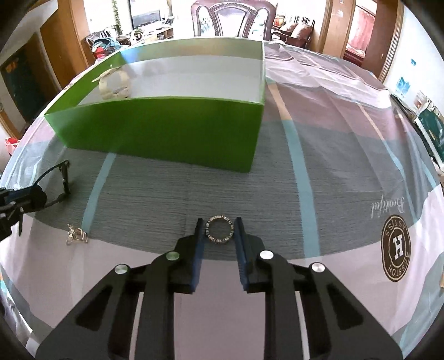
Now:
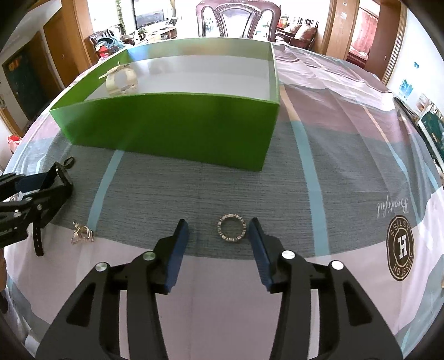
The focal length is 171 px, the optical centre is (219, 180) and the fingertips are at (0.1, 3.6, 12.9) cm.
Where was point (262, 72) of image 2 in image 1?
[253, 72]
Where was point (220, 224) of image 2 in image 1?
[208, 226]
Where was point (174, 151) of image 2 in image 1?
[163, 153]
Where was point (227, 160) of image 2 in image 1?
[215, 161]
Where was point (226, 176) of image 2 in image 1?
[214, 177]
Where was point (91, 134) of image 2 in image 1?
[85, 137]
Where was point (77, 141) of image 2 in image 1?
[71, 145]
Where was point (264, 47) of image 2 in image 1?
[256, 46]
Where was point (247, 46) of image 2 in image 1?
[238, 46]
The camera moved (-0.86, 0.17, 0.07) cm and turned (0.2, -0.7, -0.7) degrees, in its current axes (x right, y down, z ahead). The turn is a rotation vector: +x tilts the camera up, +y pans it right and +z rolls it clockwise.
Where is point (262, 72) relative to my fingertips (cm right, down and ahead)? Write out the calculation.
Match in image 1: (253, 72)
Lens distortion: too large to triangulate
Estimated depth ≈ 23.4 cm
Right of the camera ≈ 7.0 cm
Down from the camera ≈ -17.8 cm
From the fingertips = (right, down, depth) − fingertips = (7.0, -17.8, 23.4) − (0.1, 3.6, 12.9) = (6.9, -21.4, 10.5) cm
Would closing now pinch that exact spot? no
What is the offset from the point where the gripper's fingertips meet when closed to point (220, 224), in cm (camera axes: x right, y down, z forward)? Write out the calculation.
Match in image 1: (208, 226)
Lens distortion: too large to triangulate
Estimated depth ≈ 12.8 cm
Right of the camera = (x − centre x) × depth / focal length = (220 − 219) × 12.8 / 171 = 0.1 cm
Down from the camera = (y − centre y) × depth / focal length = (224 − 180) × 12.8 / 171 = 3.3 cm
From the fingertips = (right, down, depth) − fingertips = (0.1, 3.3, 12.8) − (0.1, 3.6, 12.9) = (0.0, -0.3, -0.1) cm
Would closing now pinch that exact spot? yes
